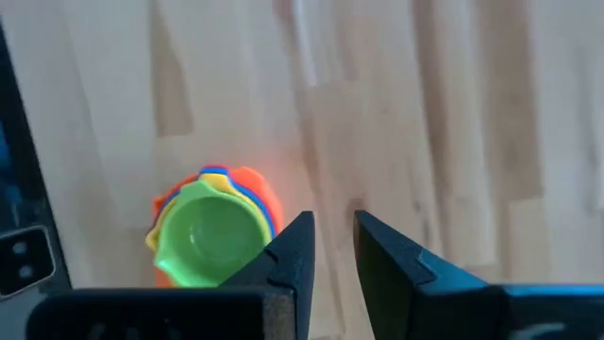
gripper aim correction toward the green cup at pixel <210, 236>: left by 7.3cm and down by 5.3cm
fingertip approach offset of the green cup at pixel <210, 236>: 7.3cm
